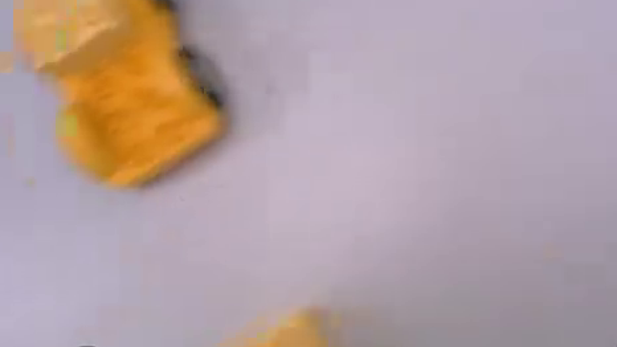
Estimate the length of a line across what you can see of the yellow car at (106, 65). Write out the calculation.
Physical size: about 5.2 cm
Endpoints: (60, 90), (176, 30)
Size in the image = sqrt((176 - 60)^2 + (90 - 30)^2) = 131 px
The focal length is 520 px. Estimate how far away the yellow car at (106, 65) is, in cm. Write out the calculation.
Distance from the camera = focal length * physical size / size in the image = 520 * 5.2 / 131 = 20.6 cm
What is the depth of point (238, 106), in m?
0.221
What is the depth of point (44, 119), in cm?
23.5
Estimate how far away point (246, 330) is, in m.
0.210
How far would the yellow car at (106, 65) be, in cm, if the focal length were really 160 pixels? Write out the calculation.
Distance from the camera = focal length * physical size / size in the image = 160 * 5.2 / 131 = 6.4 cm
